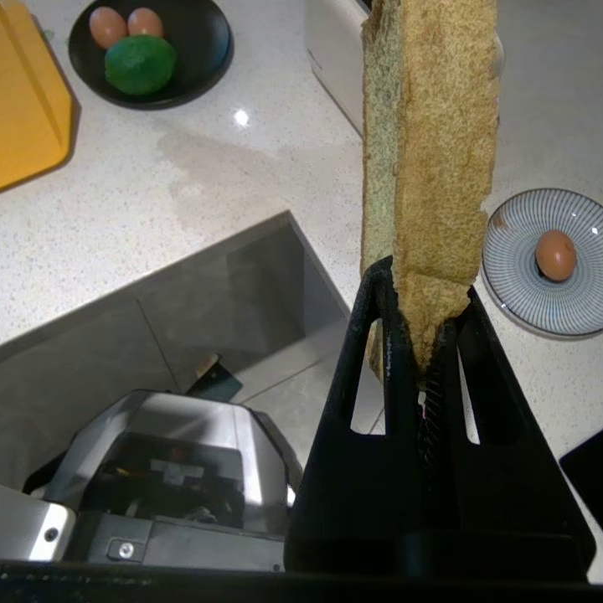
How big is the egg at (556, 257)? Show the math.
Actual size ≈ 5.8 cm
Endpoints: (548, 231), (564, 280)
Apparent size = √((564 − 548)² + (280 − 231)²) = 52 px
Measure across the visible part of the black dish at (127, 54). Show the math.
Actual size ≈ 20.4 cm
Endpoints: (69, 54), (232, 54)
Apparent size = 232 − 69 = 163 px
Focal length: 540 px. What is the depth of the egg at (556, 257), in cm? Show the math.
Depth = focal length × actual size / apparent size = 540 × 5.8 / 52 = 60.2 cm
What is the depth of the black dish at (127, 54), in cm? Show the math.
Depth = focal length × actual size / apparent size = 540 × 20.4 / 163 = 67.6 cm
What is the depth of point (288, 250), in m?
0.729
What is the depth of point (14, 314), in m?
0.577
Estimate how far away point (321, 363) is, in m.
1.459
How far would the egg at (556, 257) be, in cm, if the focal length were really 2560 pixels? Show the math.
Depth = focal length × actual size / apparent size = 2560 × 5.8 / 52 = 285.5 cm
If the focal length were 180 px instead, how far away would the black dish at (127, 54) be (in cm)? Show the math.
Depth = focal length × actual size / apparent size = 180 × 20.4 / 163 = 22.5 cm
